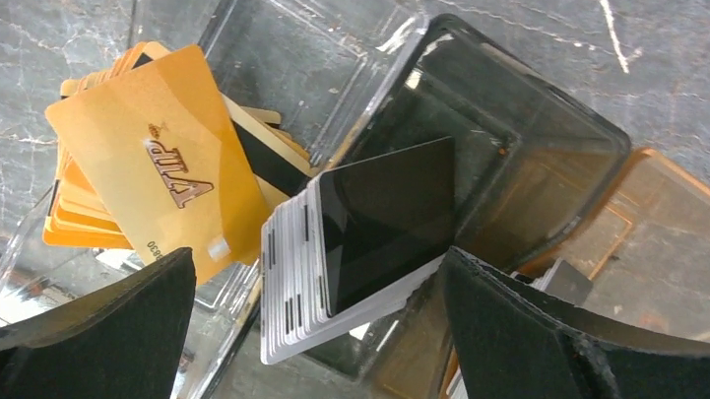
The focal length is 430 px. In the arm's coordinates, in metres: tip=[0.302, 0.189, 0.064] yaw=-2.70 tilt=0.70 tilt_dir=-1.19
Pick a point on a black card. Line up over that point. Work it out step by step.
Black card: pixel (384, 217)
Spot straight below the gripper: (317, 255)
Offset right in the image ~ 0.027 m
Offset up in the image ~ 0.010 m
Image right, in the arm's axes = (cos(yaw), sin(yaw)) = (cos(-2.70), sin(-2.70)) = (-0.904, -0.427)
Image up, in the arm's axes = (-sin(yaw), cos(yaw)) = (0.427, -0.904)
Move = offset right * image right + offset up * image up = 0.027 * (-0.904, -0.427) + 0.010 * (0.427, -0.904) = (-0.020, -0.021) m
Target = tip + move = (0.302, 0.189) + (-0.020, -0.021) = (0.282, 0.168) m
Length of the move = sqrt((-0.020)**2 + (-0.021)**2) = 0.029 m
Lined up already (within 0.02 m)? 0.029 >= 0.02, so no
